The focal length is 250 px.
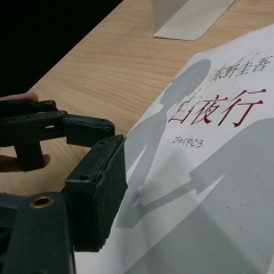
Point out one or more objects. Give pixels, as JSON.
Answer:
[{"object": "book", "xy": [273, 159]}]

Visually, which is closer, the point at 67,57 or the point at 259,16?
the point at 259,16

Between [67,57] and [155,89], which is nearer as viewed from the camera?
[155,89]

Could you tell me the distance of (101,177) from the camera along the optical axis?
7.7cm

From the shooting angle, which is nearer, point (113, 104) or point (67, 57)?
point (113, 104)

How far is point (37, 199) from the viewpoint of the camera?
0.075m

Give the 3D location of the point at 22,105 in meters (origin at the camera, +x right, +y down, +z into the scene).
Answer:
(-0.091, -0.025, 0.214)

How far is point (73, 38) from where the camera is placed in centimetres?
67.3

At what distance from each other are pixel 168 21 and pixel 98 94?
14.0cm

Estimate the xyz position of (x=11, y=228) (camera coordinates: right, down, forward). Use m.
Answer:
(-0.056, 0.041, 0.120)

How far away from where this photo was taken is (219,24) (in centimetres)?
26.6

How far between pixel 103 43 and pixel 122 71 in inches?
5.16

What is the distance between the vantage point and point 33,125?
19.5cm

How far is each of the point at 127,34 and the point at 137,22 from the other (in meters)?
0.033

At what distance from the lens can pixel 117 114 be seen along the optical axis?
27.2 centimetres

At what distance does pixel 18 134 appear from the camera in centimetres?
19.6

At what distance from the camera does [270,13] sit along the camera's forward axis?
0.228 metres

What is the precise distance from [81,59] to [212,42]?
0.254 m
